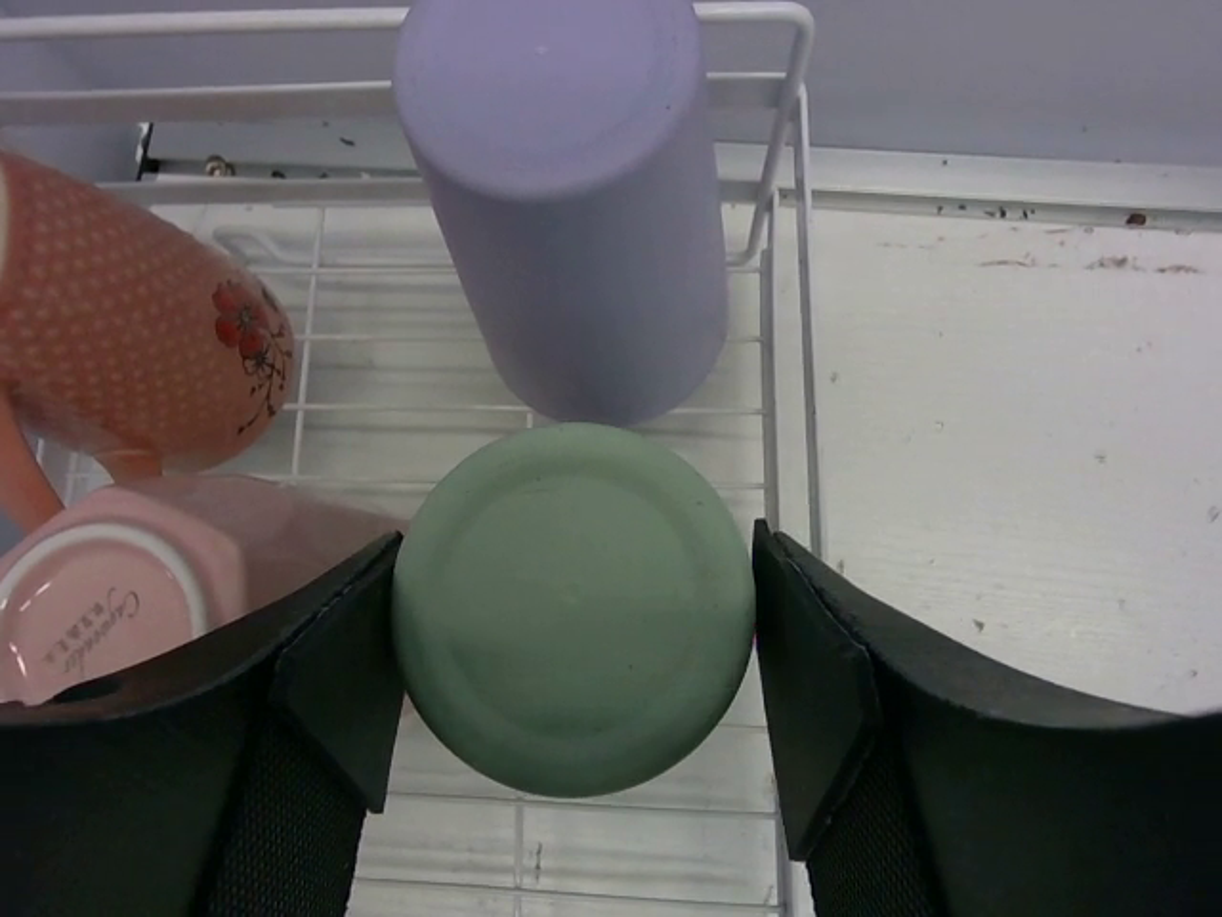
lens-to-pink handled mug located at (146, 352) distance - 20 centimeters
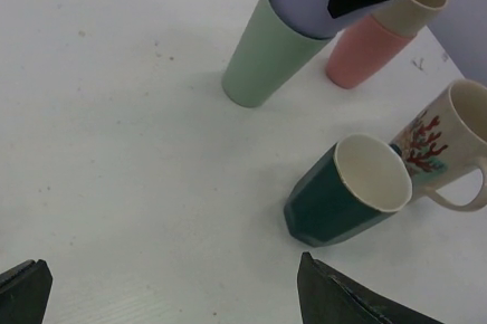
lens-to-pink cup located at (368, 46) distance - 55 centimeters
